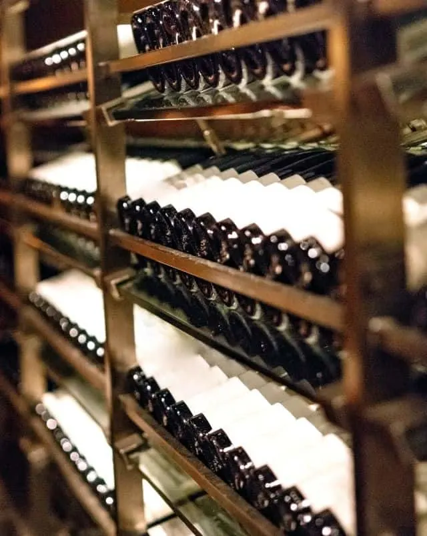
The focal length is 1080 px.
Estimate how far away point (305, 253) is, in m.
2.161
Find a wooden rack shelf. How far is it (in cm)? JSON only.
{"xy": [239, 281], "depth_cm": 231.2}
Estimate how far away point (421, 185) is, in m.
2.097
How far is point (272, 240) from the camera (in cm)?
226.1
